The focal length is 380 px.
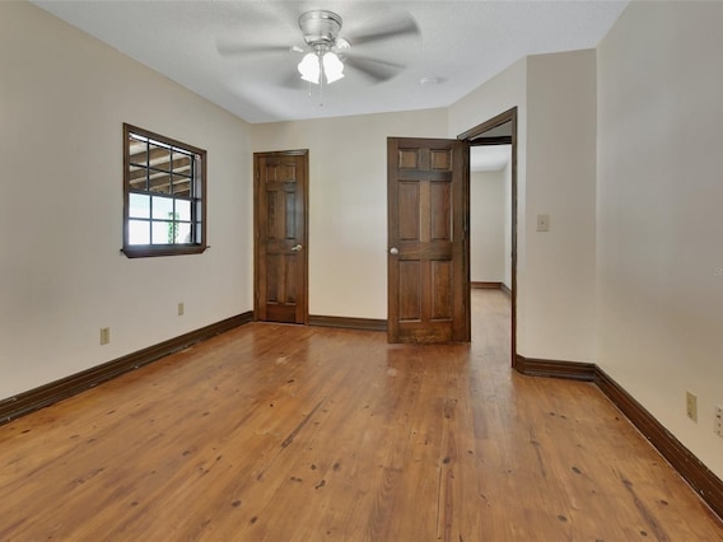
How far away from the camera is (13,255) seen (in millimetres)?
2178

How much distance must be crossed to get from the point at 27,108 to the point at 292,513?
269 centimetres

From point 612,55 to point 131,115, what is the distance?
350cm

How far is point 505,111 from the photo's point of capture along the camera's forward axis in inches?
125

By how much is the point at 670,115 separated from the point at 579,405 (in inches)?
67.5

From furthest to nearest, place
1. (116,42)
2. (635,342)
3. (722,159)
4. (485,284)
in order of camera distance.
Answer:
(485,284)
(116,42)
(635,342)
(722,159)

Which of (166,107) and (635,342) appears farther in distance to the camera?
(166,107)

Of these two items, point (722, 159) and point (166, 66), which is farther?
point (166, 66)

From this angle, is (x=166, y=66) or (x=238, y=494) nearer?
(x=238, y=494)

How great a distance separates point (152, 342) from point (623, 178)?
3.72m

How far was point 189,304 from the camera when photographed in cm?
373

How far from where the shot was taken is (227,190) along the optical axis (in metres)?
4.31

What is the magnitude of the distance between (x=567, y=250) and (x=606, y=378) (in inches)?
36.6

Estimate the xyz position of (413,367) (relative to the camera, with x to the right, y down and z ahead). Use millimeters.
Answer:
(425, 801, 3199)

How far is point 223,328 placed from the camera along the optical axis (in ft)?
13.9

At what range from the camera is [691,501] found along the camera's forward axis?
5.16 ft

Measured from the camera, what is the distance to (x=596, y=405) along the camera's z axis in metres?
2.47

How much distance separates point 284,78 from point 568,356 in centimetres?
325

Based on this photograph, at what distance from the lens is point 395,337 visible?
3.88m

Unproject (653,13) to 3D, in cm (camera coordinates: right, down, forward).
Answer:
(151, -133, 202)

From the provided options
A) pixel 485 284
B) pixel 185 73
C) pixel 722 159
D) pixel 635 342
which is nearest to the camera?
pixel 722 159

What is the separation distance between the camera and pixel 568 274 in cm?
289

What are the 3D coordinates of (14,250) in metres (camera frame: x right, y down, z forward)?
(-2.03, -0.12, 2.18)
